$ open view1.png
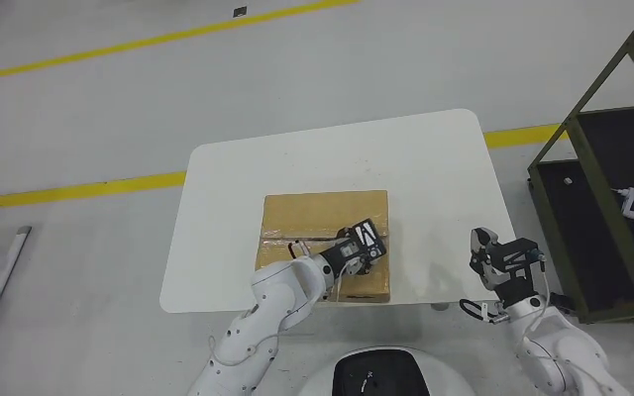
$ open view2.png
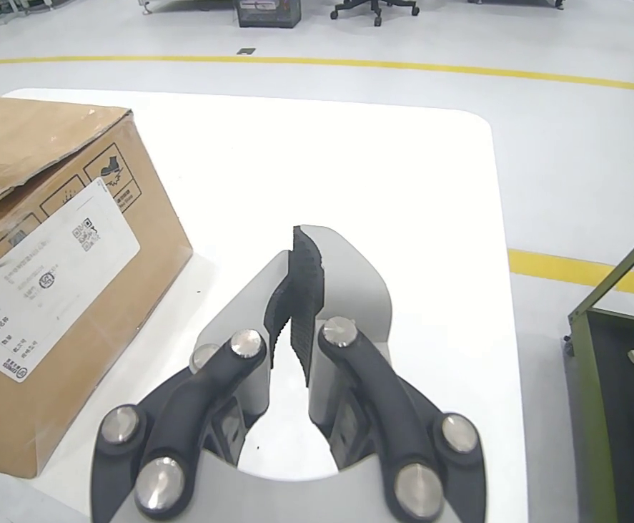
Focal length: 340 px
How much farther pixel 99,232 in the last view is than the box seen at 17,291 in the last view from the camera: 0.05 m.
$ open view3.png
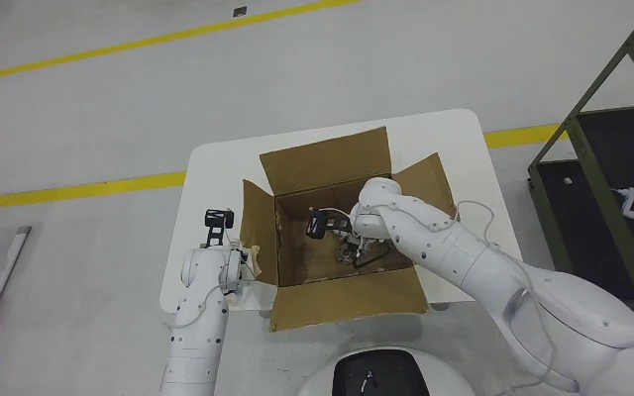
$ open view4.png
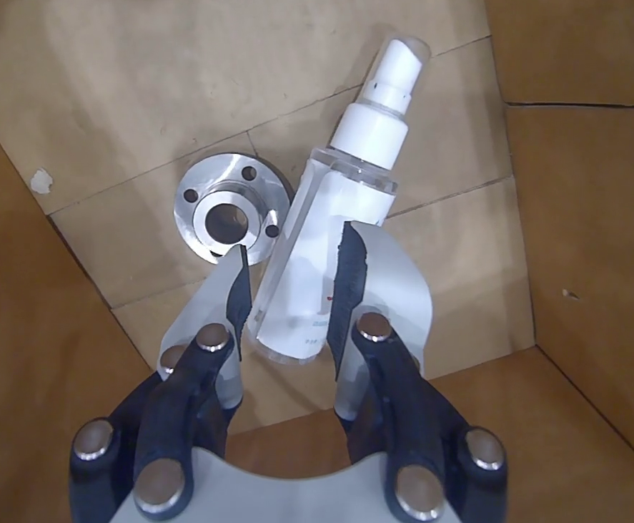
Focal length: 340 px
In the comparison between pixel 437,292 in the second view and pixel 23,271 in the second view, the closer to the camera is pixel 23,271 in the second view.
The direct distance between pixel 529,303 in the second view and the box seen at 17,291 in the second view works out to 1.19 m.
